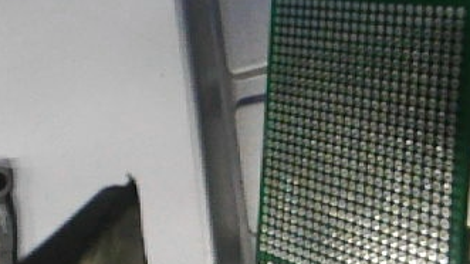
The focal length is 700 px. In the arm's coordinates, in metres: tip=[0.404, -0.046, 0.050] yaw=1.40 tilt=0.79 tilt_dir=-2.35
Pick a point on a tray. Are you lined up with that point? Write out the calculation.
Tray: pixel (220, 185)
Going straight down, the gripper lands at: (446, 194)
Gap right in the image: about -0.069 m
Gap up in the image: about -0.003 m
Image right, in the arm's axes = (cos(yaw), sin(yaw)) = (cos(1.40), sin(1.40)) = (0.170, 0.985)
Image up, in the arm's axes = (-sin(yaw), cos(yaw)) = (-0.985, 0.170)
Move = gap right * image right + gap up * image up = -0.069 * (0.170, 0.985) + (-0.003) * (-0.985, 0.170) = (-0.009, -0.068) m
New position = tip + move = (0.404, -0.046) + (-0.009, -0.068) = (0.395, -0.114) m
Distance to move = sqrt((-0.009)^2 + (-0.068)^2) = 0.069 m
Lined up (within 0.02 m)? 0.069 >= 0.02, so no
